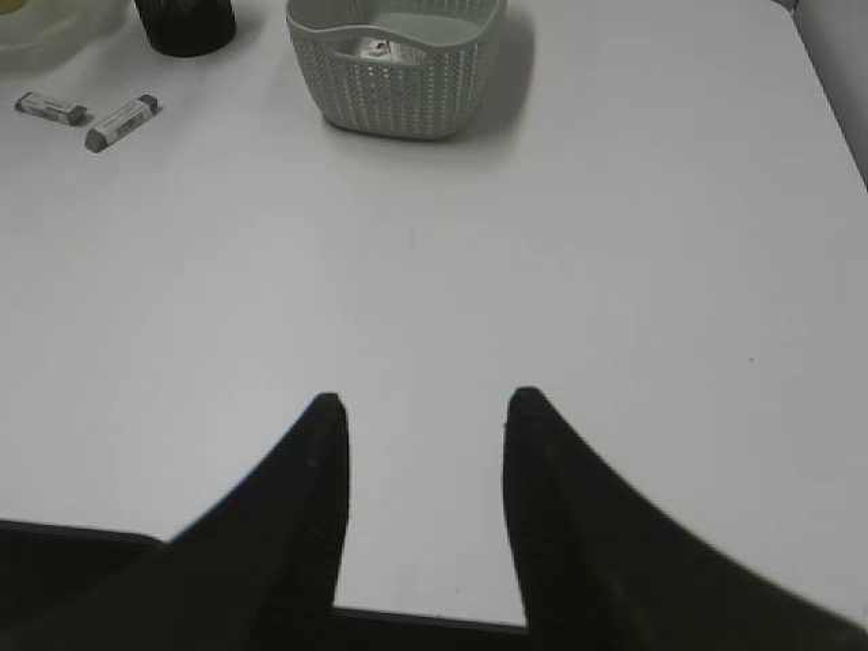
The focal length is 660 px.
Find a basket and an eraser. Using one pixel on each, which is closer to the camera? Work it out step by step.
Basket: at (399, 68), depth ≈ 45.2 cm
Eraser: at (130, 115), depth ≈ 51.5 cm
Depths: 45.2 < 51.5
Closer to the camera: basket
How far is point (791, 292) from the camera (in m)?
0.423
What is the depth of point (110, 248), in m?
0.446
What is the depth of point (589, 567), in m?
0.070
